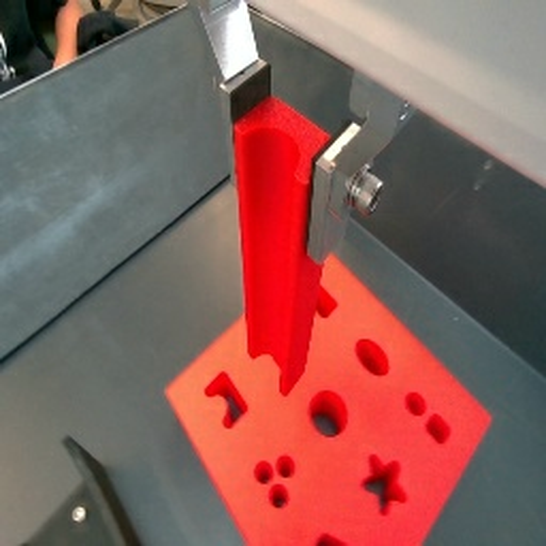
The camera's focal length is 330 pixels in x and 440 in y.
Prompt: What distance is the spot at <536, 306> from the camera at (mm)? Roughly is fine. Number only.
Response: 364

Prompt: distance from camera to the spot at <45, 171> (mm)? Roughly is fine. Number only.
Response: 431

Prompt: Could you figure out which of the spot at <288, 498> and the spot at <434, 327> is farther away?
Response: spot at <434, 327>

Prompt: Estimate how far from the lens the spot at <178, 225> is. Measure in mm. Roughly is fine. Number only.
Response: 503

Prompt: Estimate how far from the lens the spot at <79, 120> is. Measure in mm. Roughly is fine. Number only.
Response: 452

